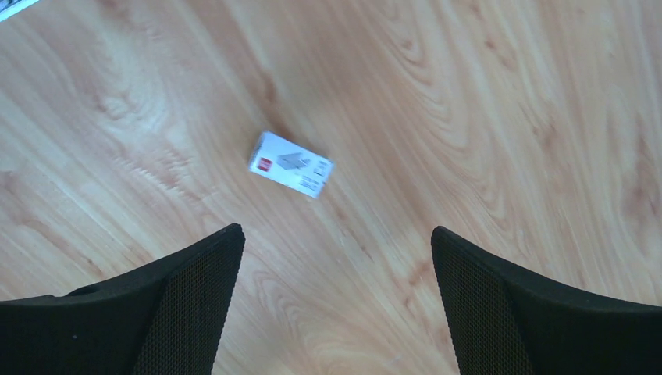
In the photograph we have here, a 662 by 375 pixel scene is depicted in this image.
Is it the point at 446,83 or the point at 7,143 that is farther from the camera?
the point at 446,83

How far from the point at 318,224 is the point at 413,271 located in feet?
0.35

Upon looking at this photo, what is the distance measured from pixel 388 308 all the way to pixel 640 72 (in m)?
0.35

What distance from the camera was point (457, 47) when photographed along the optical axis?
27.8 cm

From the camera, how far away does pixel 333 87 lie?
0.840 feet

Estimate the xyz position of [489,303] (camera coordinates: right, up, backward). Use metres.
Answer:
(0.042, -0.031, -0.092)

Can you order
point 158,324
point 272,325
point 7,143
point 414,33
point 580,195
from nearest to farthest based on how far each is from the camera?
point 158,324 → point 7,143 → point 414,33 → point 272,325 → point 580,195

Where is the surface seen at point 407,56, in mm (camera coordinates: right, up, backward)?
(56, 107, -267)

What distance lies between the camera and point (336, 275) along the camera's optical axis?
0.29 metres

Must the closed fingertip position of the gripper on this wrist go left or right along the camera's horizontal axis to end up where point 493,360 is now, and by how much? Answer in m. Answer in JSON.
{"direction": "right", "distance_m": 0.043}

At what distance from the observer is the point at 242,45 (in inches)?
9.11

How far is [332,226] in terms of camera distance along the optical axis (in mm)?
282

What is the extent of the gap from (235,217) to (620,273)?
0.46m

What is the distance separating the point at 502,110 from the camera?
304 millimetres

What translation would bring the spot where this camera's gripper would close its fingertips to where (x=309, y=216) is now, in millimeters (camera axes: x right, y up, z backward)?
(-22, -3, -125)

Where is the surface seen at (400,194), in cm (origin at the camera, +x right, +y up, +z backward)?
(5.6, -0.4, -29.4)

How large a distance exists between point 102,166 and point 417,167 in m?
0.24

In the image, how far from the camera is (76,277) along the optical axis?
0.23m

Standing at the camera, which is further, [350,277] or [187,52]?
[350,277]

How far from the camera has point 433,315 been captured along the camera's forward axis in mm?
336

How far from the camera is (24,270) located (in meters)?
0.22

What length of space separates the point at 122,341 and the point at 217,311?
0.177 feet

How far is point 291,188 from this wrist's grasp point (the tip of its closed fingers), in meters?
0.12

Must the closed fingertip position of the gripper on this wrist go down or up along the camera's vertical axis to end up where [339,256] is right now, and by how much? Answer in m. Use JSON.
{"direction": "down", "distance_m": 0.038}

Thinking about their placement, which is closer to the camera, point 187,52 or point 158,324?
point 158,324

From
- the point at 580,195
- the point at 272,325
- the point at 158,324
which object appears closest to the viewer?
the point at 158,324

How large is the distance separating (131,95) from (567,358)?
0.26 metres
